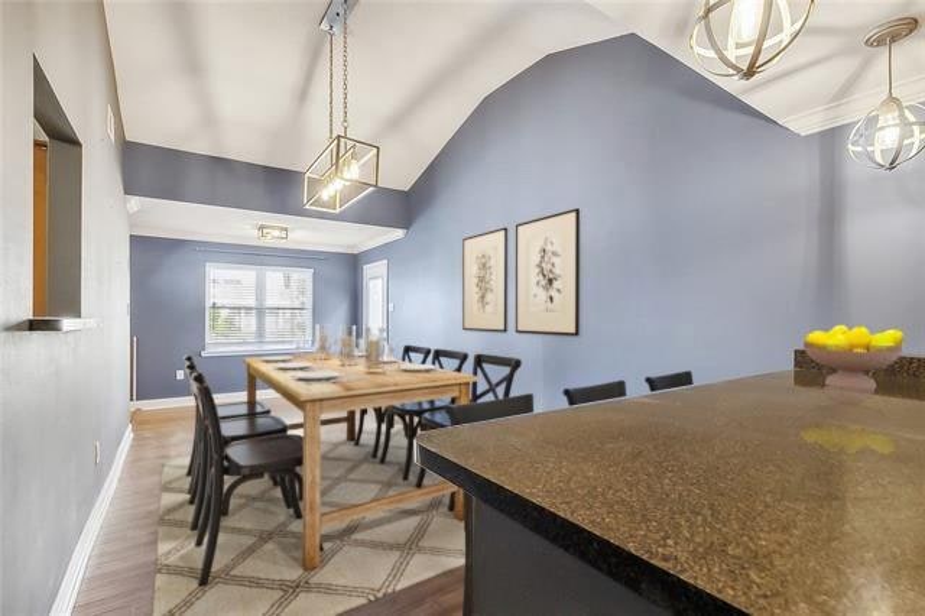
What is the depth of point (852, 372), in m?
1.426
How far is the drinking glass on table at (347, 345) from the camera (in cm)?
308.2
